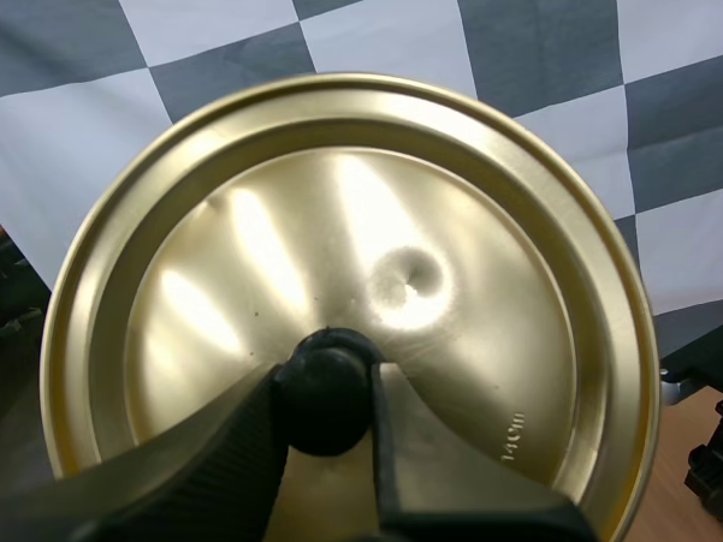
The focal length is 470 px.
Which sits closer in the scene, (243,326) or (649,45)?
(243,326)

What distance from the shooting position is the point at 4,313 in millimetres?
2484

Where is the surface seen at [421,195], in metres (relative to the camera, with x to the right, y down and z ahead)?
(0.020, -0.025, 0.152)

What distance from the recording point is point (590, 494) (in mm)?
134

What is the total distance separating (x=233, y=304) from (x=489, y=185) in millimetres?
91

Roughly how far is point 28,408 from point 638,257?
286.6cm

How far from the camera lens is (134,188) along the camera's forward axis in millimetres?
154

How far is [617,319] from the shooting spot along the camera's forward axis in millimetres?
136

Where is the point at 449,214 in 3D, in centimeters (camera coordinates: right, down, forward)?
(2.8, -1.8, 15.0)

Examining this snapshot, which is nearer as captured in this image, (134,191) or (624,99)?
(134,191)

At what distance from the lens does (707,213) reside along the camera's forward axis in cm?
54.6

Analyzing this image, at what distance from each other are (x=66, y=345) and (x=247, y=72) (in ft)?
1.287

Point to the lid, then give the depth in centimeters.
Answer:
(466, 216), 15.0 centimeters

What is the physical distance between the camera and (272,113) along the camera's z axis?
0.499 feet

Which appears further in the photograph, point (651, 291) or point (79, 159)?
point (651, 291)

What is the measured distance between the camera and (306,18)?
457 mm

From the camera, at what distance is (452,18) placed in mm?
459

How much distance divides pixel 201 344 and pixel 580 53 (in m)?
0.492
